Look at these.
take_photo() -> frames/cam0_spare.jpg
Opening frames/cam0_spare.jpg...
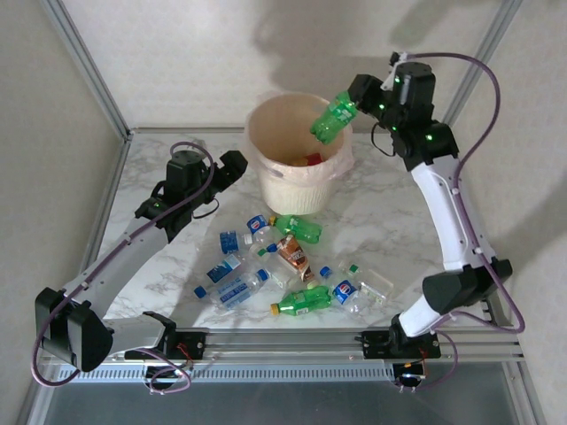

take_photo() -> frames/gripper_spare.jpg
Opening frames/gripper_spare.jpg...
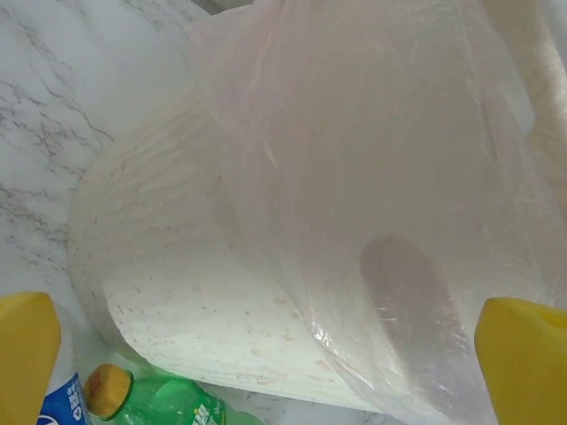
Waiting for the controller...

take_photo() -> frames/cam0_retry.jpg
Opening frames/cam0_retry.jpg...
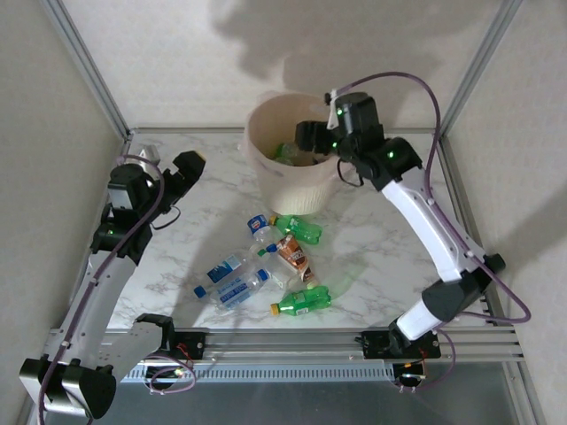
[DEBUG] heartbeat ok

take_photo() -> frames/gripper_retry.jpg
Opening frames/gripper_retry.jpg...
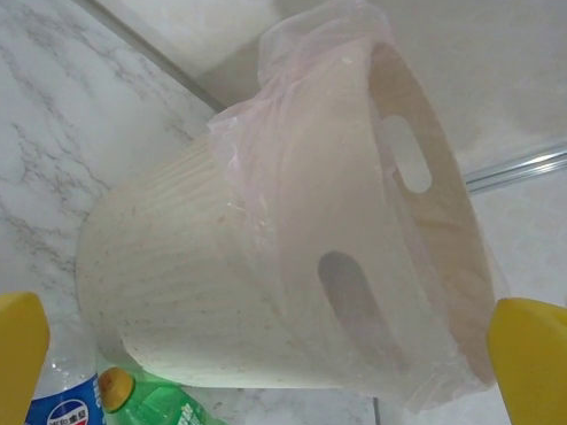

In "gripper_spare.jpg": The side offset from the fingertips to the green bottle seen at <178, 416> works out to 6 centimeters to the left.
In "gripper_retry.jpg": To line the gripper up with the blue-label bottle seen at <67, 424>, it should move 14 centimeters to the left and 22 centimeters down.
